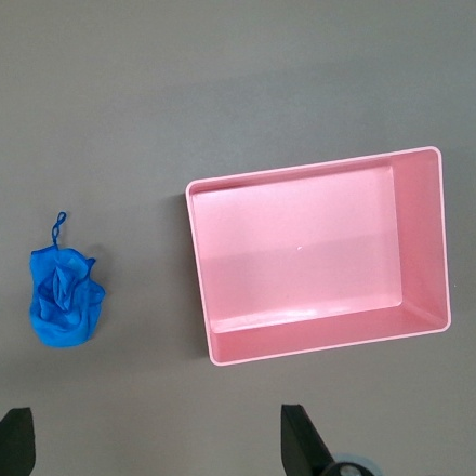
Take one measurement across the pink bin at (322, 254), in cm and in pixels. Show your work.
Real size ≈ 33.3 cm
Opposite edges: (198, 274), (445, 239)
Size in the image = √((445 - 198)² + (274 - 239)²) = 249 px
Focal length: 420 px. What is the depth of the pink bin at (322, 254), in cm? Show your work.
Depth = focal length × real size / size in the image = 420 × 33.3 / 249 = 56.2 cm
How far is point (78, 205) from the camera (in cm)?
60.9
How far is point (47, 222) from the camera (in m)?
0.612
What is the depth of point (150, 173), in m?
0.603
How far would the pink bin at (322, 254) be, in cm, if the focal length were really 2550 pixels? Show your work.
Depth = focal length × real size / size in the image = 2550 × 33.3 / 249 = 341.0 cm
